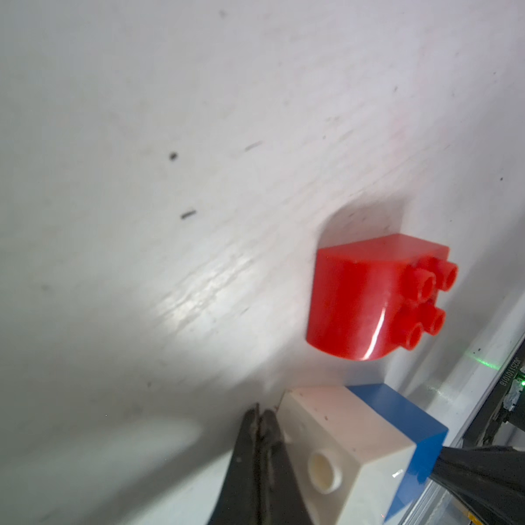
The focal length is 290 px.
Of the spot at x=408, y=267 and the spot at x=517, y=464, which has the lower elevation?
spot at x=408, y=267
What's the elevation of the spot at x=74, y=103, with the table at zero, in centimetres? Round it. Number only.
0
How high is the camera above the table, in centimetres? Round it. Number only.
6
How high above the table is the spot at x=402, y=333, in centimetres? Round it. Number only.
2
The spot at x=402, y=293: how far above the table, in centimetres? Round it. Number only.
2
